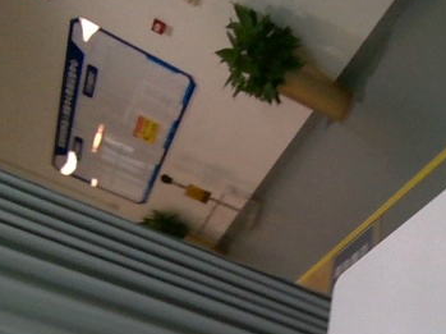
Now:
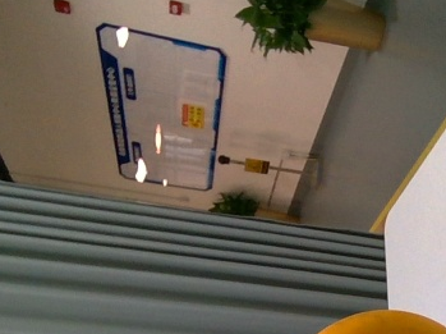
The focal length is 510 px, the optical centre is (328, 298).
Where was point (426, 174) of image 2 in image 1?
[384, 251]
